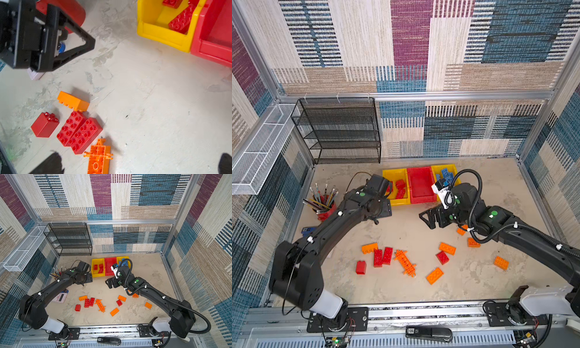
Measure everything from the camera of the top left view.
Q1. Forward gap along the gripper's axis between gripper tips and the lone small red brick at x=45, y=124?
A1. 0.201 m

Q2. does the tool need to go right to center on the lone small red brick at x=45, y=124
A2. no

